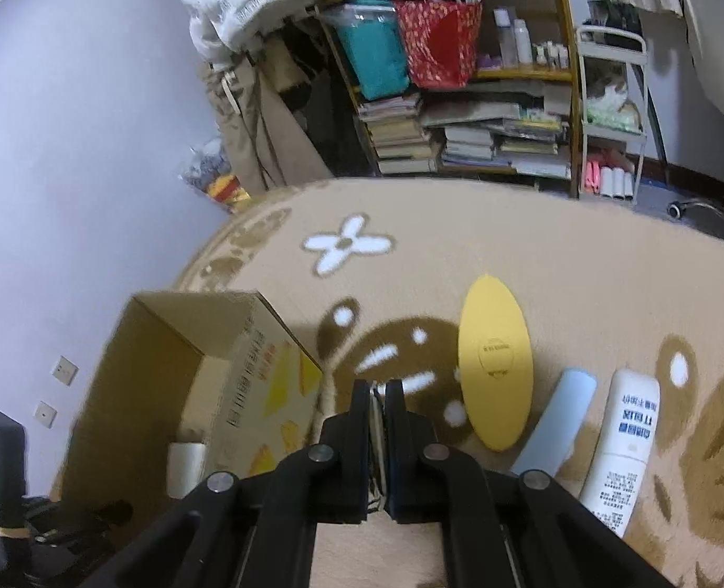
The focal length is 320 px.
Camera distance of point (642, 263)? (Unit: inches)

About 8.7 inches from the camera.

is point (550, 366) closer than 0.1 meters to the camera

No.

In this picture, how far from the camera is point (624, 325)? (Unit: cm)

The camera is 19.7 centimeters from point (624, 325).

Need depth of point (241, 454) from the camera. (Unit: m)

Its depth is about 0.156 meters.

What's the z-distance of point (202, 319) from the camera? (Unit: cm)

Point (202, 319) sits about 23.1 centimeters away.

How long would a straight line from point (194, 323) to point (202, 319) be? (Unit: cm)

Looks like 1.9 centimeters.

